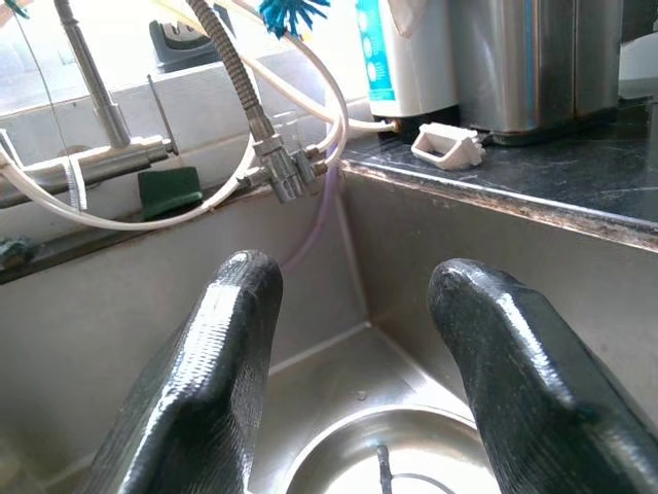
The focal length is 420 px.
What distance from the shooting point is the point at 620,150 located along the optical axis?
0.275 m

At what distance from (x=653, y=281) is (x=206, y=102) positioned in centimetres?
41.9

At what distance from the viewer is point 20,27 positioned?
35.0 centimetres

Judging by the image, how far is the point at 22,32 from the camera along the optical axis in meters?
0.355

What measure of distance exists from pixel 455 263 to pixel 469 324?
0.016 m

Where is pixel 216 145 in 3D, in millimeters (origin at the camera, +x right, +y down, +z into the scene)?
(-129, -115, 456)

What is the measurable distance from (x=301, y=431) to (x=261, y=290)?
15.58 inches

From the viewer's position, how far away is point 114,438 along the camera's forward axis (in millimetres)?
57

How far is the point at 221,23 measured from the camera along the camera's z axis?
0.292m

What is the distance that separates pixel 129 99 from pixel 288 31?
0.185 m

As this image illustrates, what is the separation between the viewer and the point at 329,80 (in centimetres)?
36.0

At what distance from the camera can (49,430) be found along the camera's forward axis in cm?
42.7

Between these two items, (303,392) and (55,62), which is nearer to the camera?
(55,62)

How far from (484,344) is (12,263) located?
1.428 ft

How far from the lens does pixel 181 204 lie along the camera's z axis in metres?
0.416

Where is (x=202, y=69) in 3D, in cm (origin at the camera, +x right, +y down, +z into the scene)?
(-14.0, -19.3, 43.9)

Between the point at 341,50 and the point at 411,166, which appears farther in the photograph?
the point at 341,50

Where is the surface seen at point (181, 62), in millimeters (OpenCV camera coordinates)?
(-171, -212, 464)

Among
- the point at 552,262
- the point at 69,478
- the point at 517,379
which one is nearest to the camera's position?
the point at 517,379

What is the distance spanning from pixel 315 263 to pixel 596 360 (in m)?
0.445

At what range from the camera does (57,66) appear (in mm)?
396

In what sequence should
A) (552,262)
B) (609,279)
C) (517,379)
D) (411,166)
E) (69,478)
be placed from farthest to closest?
(69,478) > (411,166) > (552,262) > (609,279) > (517,379)

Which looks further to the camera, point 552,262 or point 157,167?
point 157,167
